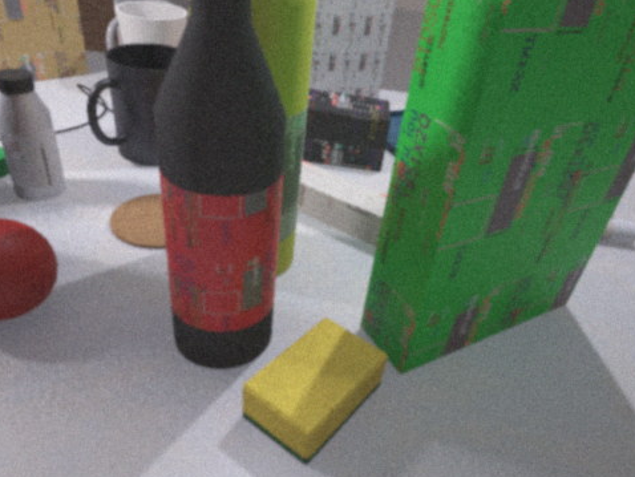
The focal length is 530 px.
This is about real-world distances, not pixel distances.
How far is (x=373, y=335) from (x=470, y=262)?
109 millimetres

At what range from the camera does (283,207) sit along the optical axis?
449 millimetres

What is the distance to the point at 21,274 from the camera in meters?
0.388

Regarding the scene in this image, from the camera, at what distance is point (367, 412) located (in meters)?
0.378

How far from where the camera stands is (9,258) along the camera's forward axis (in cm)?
38.5

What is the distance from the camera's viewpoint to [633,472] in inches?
13.96

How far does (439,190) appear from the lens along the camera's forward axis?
12.76 inches

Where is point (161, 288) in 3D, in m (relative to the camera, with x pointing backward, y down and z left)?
(-0.464, 0.044, 0.133)

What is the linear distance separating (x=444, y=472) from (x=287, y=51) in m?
0.303

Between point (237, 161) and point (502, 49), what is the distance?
15.2cm

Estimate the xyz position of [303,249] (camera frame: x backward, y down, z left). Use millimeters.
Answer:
(-531, 11, 13)

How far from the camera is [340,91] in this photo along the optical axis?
2.679 feet

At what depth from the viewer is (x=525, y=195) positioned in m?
0.354

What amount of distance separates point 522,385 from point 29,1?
760 mm
